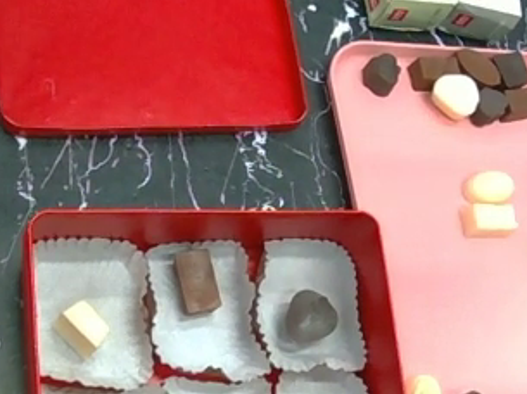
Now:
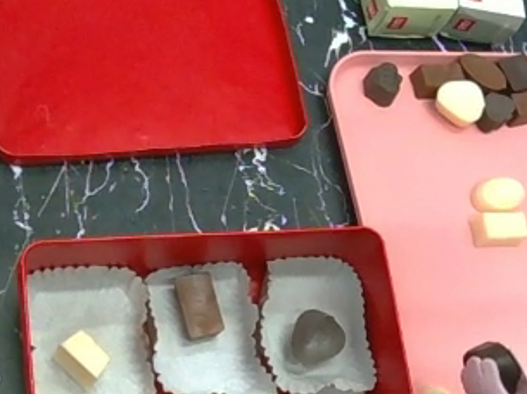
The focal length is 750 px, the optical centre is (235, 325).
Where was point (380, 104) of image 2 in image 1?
[379, 94]
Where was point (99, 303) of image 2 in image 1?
[99, 275]
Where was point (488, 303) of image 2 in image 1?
[475, 291]
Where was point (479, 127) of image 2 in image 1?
[472, 120]
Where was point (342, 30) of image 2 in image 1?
[344, 19]
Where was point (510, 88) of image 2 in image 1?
[504, 85]
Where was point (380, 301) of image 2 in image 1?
[374, 285]
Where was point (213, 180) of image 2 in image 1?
[213, 160]
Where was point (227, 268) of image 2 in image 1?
[225, 246]
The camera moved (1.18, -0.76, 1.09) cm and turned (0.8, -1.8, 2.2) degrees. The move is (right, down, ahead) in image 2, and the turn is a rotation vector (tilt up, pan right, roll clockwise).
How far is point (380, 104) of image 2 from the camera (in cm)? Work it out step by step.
In image 1: (379, 94)
Lens distortion: small
Without the rotation = (379, 94) rotated by (-0.8, 1.8, -2.2) degrees = (394, 98)
Parallax in x = 394 - 380 = 14 px
Pixels from centre = 394 - 235 = 159 px
Depth = (focal length · move right - pixels from centre · move ahead) / parallax = (750 · 1.18 - 159 · 1.09) / 14 = (885 - 173.31) / 14 = 711.69 / 14 = 50.8 cm
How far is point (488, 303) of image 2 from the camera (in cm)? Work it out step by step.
In image 1: (475, 291)
Lens distortion: small
Without the rotation = (475, 291) rotated by (-0.8, 1.8, -2.2) degrees = (500, 291)
Parallax in x = 500 - 488 = 12 px
Pixels from centre = 500 - 235 = 265 px
Depth = (focal length · move right - pixels from centre · move ahead) / parallax = (750 · 1.18 - 265 · 1.09) / 12 = (885 - 288.85) / 12 = 596.15 / 12 = 49.7 cm
